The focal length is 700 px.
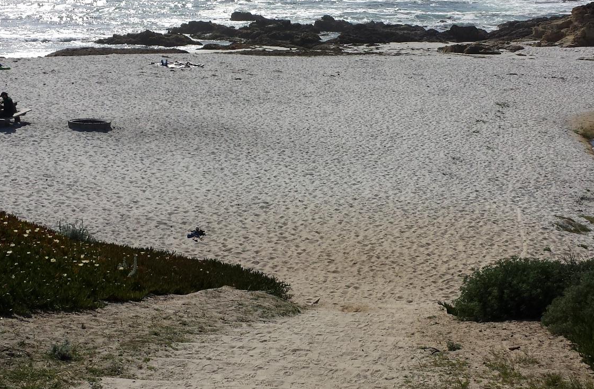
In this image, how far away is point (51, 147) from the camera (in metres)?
17.4

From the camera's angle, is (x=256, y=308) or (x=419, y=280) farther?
(x=419, y=280)

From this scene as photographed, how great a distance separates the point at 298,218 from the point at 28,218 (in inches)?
186

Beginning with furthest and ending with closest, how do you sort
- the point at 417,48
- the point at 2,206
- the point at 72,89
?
the point at 417,48
the point at 72,89
the point at 2,206

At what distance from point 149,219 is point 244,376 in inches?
280

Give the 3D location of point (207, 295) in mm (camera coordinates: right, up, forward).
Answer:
(-1100, -1241, 8701)

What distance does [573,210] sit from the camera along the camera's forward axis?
14.0m

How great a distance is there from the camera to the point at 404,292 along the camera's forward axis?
10.1 metres

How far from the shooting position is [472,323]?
305 inches

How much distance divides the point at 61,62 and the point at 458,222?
972 inches

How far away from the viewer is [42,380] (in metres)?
5.62

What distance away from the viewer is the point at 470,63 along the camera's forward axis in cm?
3597

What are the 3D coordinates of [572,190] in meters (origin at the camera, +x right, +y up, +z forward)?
(6.02, 0.08, 15.17)

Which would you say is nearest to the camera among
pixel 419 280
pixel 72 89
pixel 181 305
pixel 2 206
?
pixel 181 305

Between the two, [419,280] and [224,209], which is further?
[224,209]

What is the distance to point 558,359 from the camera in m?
6.16

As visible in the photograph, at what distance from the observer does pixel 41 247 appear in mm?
8953

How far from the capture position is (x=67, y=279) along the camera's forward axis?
26.5 feet

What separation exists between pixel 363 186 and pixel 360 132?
5413mm

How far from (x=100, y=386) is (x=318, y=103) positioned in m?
19.6

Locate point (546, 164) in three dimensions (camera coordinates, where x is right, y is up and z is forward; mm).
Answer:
(6206, 739, 17258)

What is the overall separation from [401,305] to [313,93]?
58.7 ft

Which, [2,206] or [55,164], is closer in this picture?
[2,206]
